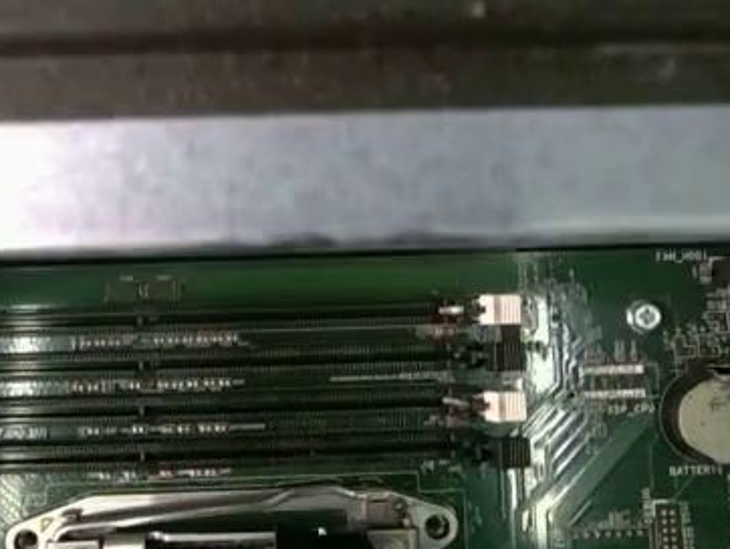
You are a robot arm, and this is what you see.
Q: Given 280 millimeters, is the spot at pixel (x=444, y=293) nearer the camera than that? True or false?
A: true
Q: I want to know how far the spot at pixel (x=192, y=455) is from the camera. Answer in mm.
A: 182 millimeters
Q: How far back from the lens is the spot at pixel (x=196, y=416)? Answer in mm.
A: 182 millimeters
